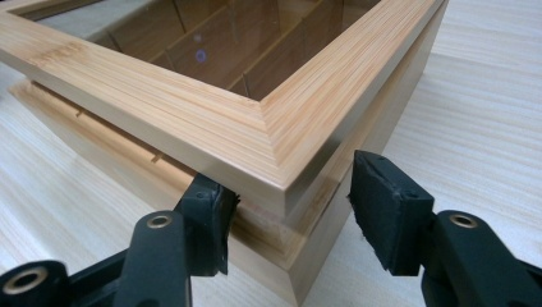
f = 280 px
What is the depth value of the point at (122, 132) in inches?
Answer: From the lens, the point at (122, 132) is about 5.2 inches away.
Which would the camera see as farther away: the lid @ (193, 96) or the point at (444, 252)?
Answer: Between the lid @ (193, 96) and the point at (444, 252), the greater distance from the camera belongs to the lid @ (193, 96).
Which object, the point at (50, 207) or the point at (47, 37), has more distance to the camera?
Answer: Ranking the point at (50, 207) and the point at (47, 37) by depth, the farther comes out as the point at (50, 207).
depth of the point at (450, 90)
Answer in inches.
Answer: From where the picture was taken, the point at (450, 90) is about 9.4 inches away.
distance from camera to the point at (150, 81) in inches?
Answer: The scene depth at the point at (150, 81) is 3.8 inches.
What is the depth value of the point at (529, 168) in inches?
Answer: The point at (529, 168) appears at a camera distance of 7.3 inches.
